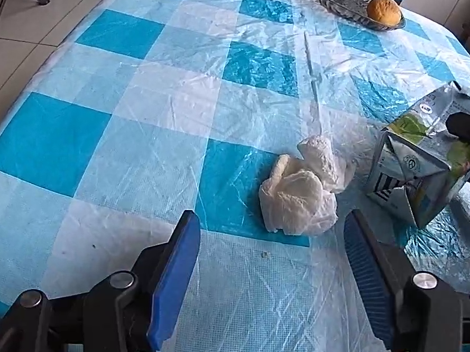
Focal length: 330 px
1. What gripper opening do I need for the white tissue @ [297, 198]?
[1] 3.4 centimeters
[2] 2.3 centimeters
[1] 3.4 centimeters
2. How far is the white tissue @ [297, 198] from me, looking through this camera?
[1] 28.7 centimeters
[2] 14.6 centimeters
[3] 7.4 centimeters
[2] 14.6 centimeters
